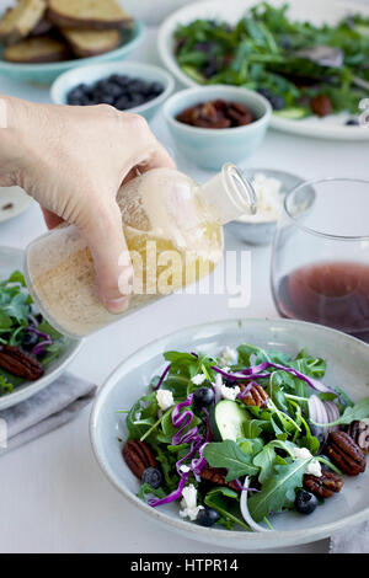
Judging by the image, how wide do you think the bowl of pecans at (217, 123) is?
3.5 inches

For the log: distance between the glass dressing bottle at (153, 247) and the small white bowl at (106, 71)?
17.6 inches

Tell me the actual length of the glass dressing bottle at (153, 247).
5.8 inches

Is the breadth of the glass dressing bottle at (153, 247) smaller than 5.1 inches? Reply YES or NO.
YES

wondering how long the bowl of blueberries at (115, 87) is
4.5 inches

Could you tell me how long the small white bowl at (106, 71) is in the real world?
4.5 inches

